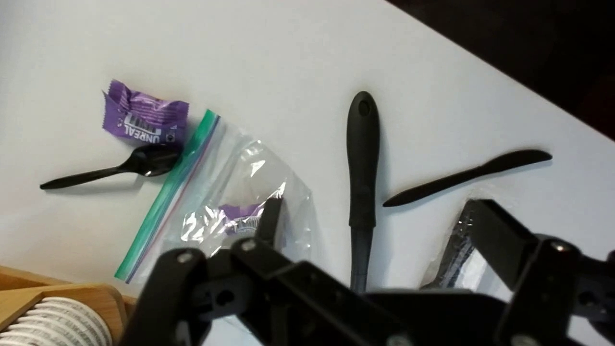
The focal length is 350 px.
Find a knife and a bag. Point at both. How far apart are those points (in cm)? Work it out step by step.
Knife: pixel (471, 175), depth ≈ 32.7 cm
Bag: pixel (250, 178), depth ≈ 32.7 cm
Difference in the image plane ≈ 20.5 cm
Depth difference = 32.7 - 32.7 = 0.0 cm
Straight-line distance = √(difference in the image plane² + depth difference²) = √(20.5² + 0.0²) = 20.5 cm
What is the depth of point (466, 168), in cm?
32.9
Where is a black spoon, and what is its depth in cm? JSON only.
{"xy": [362, 187], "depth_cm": 30.4}
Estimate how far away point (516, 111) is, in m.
0.32
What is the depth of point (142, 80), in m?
0.31
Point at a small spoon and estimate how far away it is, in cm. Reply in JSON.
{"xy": [127, 166], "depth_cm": 31.7}
